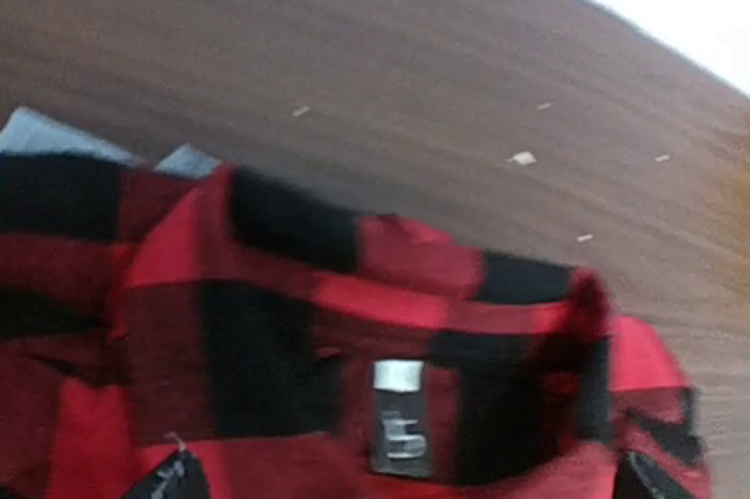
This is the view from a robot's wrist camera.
What distance along the pointing axis separates the jaws from the flannel seen at <131, 312>?
A: 24 mm
B: 53 mm
=> B
Would the tool's pointing direction hit within 50 mm of the flannel seen at <131, 312>?
A: Yes
B: No
=> B
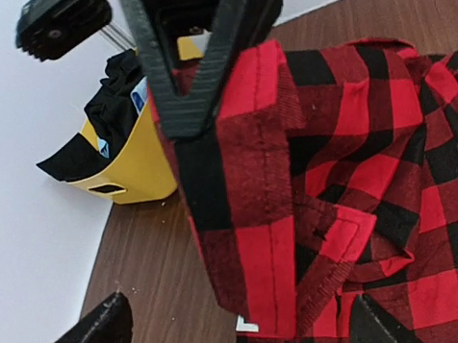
What distance along the pointing axis separates the jaws from the flannel seen at <353, 170>?
A: 79 mm
B: 173 mm
C: 117 mm
=> B
Would the tool's pointing direction hit within 46 mm of the flannel seen at <353, 170>?
A: No
B: Yes
=> A
